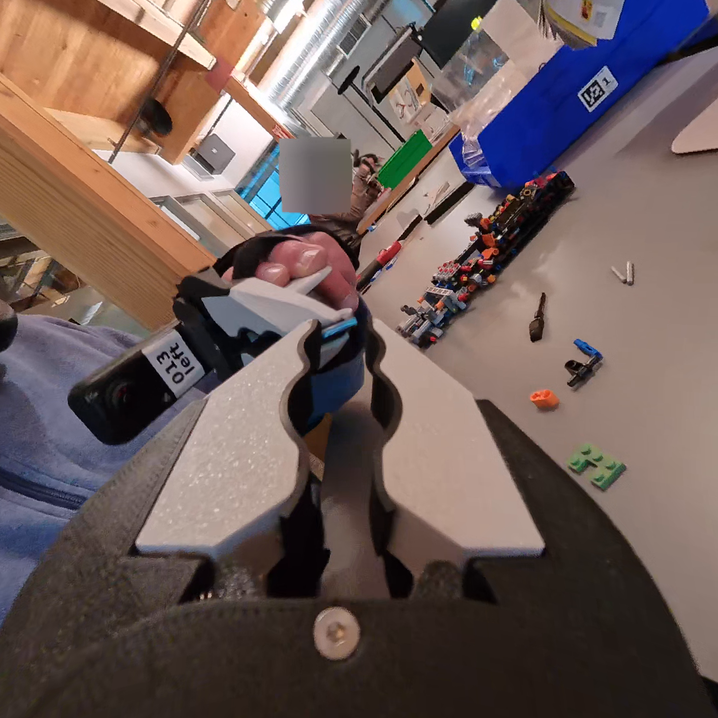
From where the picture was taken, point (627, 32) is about 19.3 in away.
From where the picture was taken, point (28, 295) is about 164.2 in away.
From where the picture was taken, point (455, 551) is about 2.5 in away.
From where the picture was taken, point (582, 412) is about 9.3 in away.
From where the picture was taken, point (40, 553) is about 9.2 in away.
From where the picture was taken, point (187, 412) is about 3.5 in away.
